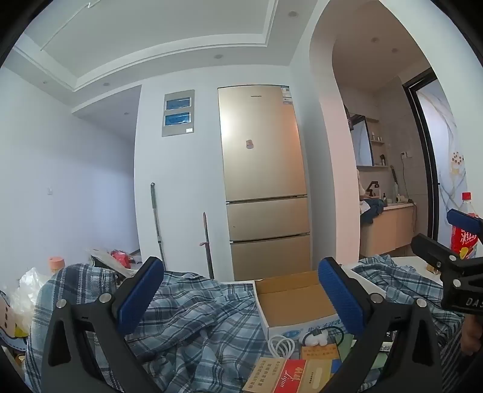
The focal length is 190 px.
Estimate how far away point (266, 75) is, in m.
1.65
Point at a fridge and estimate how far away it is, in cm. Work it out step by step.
Location: (267, 206)
Endpoints: (225, 184), (304, 177)
Apparent size = √((304 − 225)² + (184 − 177)²) = 79 px
True size ≈ 51.2 cm
Depth = focal length × true size ÷ apparent size = 190 × 51.2 ÷ 79 = 123.1 cm
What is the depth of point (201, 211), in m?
1.63
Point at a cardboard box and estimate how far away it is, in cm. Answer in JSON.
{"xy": [294, 304], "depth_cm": 33.8}
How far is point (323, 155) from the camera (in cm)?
133.8
